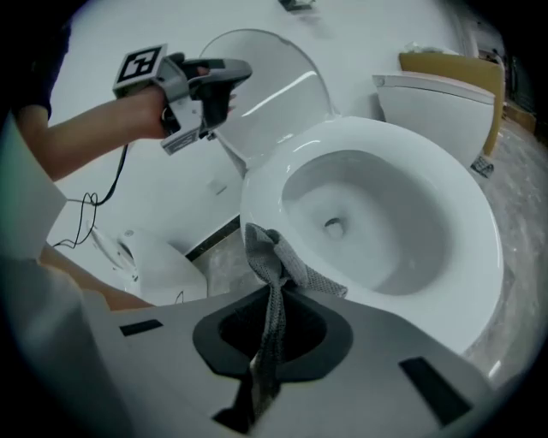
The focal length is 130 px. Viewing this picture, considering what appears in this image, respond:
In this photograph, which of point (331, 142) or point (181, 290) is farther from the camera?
point (181, 290)

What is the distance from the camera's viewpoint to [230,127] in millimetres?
320

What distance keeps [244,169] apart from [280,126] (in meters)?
0.17

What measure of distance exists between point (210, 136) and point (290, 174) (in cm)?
28.6

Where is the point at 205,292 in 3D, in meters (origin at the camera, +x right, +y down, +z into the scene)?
(-0.476, 0.482, 0.732)

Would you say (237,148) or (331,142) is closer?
(331,142)

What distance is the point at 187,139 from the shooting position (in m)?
0.13

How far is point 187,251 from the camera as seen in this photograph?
0.96m

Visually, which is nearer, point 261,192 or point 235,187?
point 261,192

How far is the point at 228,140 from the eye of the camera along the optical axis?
0.34 metres

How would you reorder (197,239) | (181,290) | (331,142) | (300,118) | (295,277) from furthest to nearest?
(197,239), (181,290), (300,118), (331,142), (295,277)

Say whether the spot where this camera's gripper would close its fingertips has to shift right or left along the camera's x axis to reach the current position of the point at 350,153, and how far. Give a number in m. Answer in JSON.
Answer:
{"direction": "right", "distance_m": 0.173}

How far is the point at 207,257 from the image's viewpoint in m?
0.96

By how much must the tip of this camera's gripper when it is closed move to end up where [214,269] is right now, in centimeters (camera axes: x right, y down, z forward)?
(-44.5, 31.2, 74.9)

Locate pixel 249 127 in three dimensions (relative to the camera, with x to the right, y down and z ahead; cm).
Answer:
(-7.9, -26.8, 32.8)

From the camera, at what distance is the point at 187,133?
118 millimetres

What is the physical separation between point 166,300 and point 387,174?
3.110 ft

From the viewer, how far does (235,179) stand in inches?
30.24

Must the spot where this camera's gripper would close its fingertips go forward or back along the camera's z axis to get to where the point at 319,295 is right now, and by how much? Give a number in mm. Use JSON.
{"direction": "back", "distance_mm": 24}

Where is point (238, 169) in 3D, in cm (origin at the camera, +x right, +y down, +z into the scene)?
(-12.4, -16.2, 39.7)

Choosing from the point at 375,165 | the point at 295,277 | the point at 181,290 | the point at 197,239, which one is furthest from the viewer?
the point at 197,239

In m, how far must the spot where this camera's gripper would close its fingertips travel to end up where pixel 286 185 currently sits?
0.24

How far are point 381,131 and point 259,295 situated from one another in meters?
0.34

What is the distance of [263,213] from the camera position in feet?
0.74

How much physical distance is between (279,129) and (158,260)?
820 mm

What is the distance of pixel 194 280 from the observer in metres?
0.70

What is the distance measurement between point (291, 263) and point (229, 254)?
877 mm
